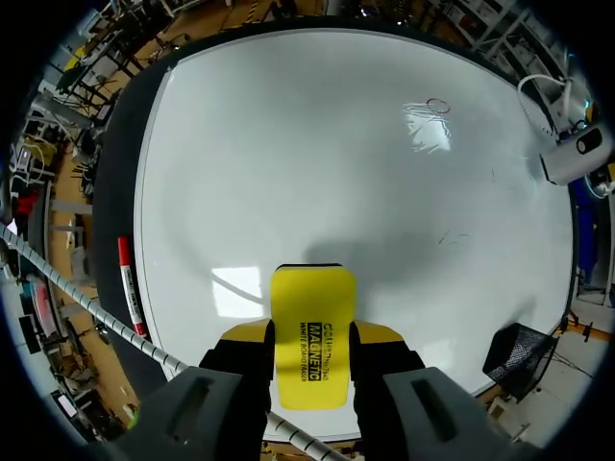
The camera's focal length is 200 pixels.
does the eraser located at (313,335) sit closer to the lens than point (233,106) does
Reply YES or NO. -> YES
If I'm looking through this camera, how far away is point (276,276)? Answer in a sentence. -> Point (276,276) is at a depth of 99 mm.
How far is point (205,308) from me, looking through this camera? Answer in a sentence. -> The z-distance from the camera to point (205,308) is 173 mm.
